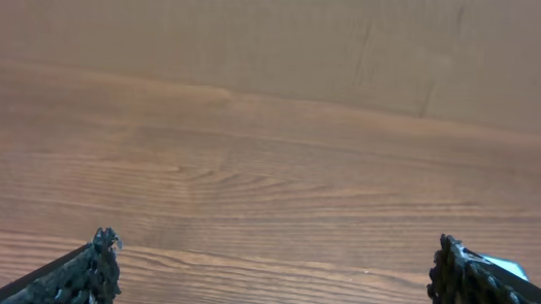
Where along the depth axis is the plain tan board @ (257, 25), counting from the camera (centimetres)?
approximately 55.7 centimetres
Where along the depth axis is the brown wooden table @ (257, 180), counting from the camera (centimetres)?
approximately 39.7 centimetres
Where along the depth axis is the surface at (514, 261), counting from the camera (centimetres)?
approximately 34.1 centimetres
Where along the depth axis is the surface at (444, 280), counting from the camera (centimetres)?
approximately 9.1 centimetres
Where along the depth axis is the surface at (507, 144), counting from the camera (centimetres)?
approximately 57.5 centimetres
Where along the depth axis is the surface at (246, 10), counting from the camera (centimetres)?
approximately 54.5 centimetres
